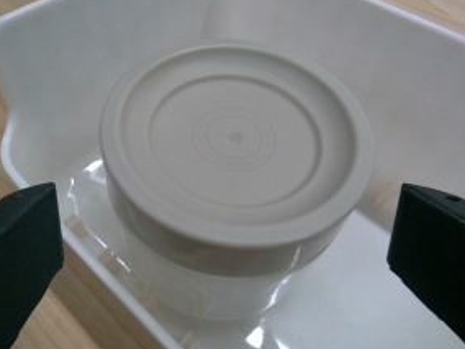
will need to grip the round container, how wide is it
(in cm) Round it.

approximately 7cm

Which of the round container and the white tray is the camera farther from?

the white tray

